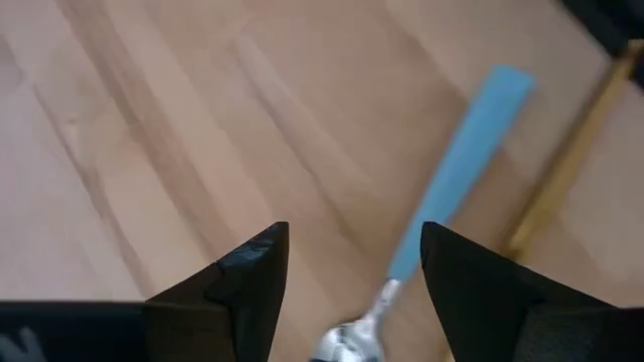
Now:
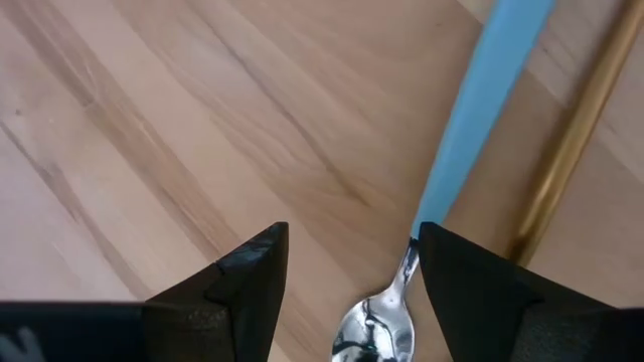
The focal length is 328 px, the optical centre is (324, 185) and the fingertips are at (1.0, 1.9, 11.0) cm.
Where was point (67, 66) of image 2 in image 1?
[121, 90]
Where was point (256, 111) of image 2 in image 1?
[274, 150]
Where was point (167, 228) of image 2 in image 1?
[182, 240]
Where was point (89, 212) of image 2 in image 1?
[116, 215]
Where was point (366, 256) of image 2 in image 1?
[349, 286]
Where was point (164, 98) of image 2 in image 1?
[198, 127]
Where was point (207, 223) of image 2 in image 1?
[218, 241]
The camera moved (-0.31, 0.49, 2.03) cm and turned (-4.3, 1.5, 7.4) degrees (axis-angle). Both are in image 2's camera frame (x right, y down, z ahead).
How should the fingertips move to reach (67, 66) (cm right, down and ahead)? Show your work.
Match in image 1: (121, 90)
Lens distortion: small
Without the rotation = (121, 90) rotated by (4.3, -1.5, -7.4) degrees = (92, 90)
Shift in x = 92 − 67 = 25 px
Pixels from centre = 92 − 324 = -232 px
Depth = (focal length × move right − pixels from centre × move ahead) ÷ shift = (328 × (-0.31) − (-232) × 2.03) ÷ 25 = (-101.68 − (-470.96)) ÷ 25 = 369.28 ÷ 25 = 14.8 cm
Right of the camera ≈ -11.8 cm
Down from the camera ≈ -5.4 cm
From the fingertips = (right, down, depth) − fingertips = (-11.8, -5.4, 14.8) − (1.0, 1.9, 11.0) = (-12.8, -7.3, 3.8) cm
Between the fingers? no
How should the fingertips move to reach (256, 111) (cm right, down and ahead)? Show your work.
Match in image 1: (274, 150)
Lens distortion: small
Without the rotation = (274, 150) rotated by (4.3, -1.5, -7.4) degrees = (259, 132)
Shift in y = 132 − 111 = 21 px
Pixels from centre = 132 − 185 = -53 px
Depth = (focal length × move down − pixels from centre × move ahead) ÷ shift = (328 × 0.49 − (-53) × 2.03) ÷ 21 = (160.72 − (-107.59)) ÷ 21 = 268.31 ÷ 21 = 12.8 cm
Right of the camera = (x − centre x) × depth ÷ focal length = (256 − 324) × 12.8 ÷ 328 = -2.7 cm
Down from the camera = (y − centre y) × depth ÷ focal length = (111 − 185) × 12.8 ÷ 328 = -2.9 cm
From the fingertips = (right, down, depth) − fingertips = (-2.7, -2.9, 12.8) − (1.0, 1.9, 11.0) = (-3.7, -4.8, 1.8) cm
Between the fingers? no
